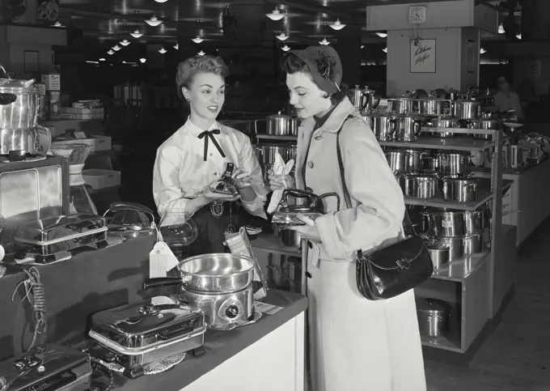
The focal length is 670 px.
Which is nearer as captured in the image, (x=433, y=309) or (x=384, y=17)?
(x=433, y=309)

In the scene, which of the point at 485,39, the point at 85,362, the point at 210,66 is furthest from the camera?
the point at 485,39

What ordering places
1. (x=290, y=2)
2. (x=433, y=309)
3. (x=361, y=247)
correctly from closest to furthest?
(x=361, y=247)
(x=433, y=309)
(x=290, y=2)

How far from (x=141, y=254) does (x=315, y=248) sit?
0.78 metres

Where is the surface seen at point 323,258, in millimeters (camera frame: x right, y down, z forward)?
(193, 254, 2688)

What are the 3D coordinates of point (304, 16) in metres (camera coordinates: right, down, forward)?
(0.86, -5.19, 19.42)

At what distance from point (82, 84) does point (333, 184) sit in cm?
2749

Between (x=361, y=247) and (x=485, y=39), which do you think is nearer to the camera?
(x=361, y=247)

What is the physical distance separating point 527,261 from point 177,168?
488 centimetres

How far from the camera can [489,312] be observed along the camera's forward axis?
189 inches

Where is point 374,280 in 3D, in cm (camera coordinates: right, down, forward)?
(38, 32, 251)

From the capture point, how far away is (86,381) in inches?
65.3

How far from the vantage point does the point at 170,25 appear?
73.8 ft

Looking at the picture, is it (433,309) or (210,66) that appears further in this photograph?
(433,309)

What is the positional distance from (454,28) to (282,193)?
22.9ft

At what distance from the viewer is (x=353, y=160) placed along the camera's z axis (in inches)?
96.3

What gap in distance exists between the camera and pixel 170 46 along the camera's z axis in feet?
99.6

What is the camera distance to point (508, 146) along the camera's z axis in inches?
291

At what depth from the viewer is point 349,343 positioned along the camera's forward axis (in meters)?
2.67

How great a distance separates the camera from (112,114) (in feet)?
74.6

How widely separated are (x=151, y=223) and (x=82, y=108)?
8.01 meters

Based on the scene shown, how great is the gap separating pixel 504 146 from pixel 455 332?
3236 millimetres

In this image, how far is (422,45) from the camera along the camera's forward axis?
908 cm
